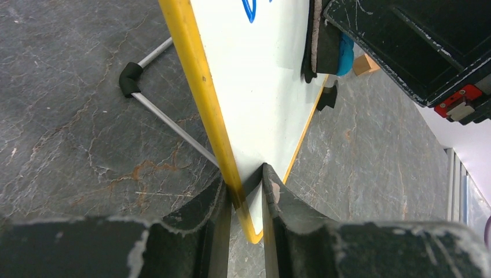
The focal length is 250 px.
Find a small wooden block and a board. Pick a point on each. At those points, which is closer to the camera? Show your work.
Small wooden block: pixel (365, 66), depth ≈ 38.1 cm
Board: pixel (239, 37), depth ≈ 8.8 cm
Compare the depths: 8.8 < 38.1
Answer: board
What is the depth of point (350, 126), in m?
0.336
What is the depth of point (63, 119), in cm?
15.0
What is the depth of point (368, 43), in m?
0.143
